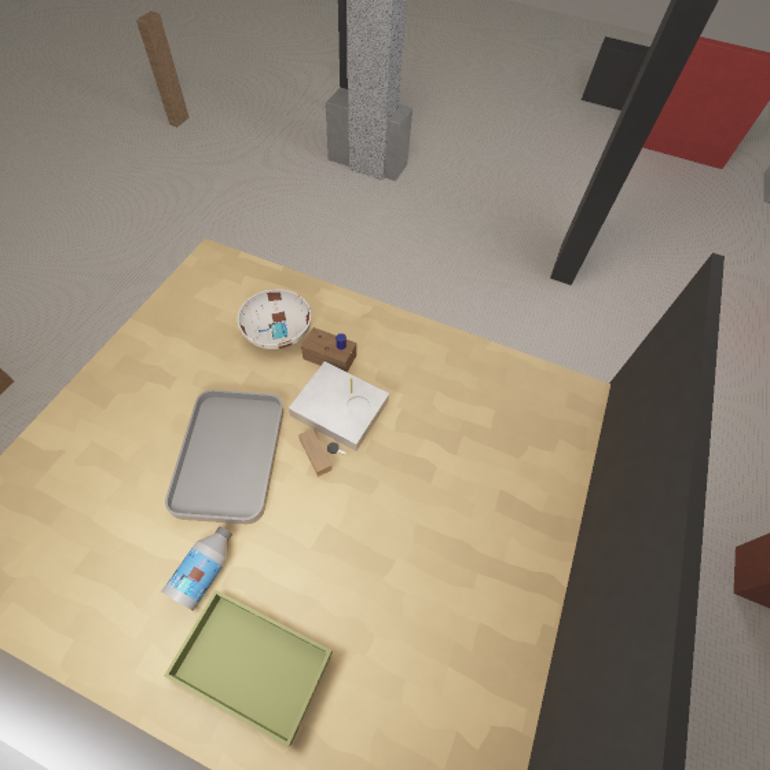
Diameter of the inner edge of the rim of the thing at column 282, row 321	167 mm
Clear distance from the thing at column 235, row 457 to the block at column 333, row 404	15 mm
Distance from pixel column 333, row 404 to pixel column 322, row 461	131 mm
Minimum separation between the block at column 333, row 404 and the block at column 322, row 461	11 mm
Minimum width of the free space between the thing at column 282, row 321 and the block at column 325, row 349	11 mm
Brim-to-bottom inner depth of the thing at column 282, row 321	48 mm
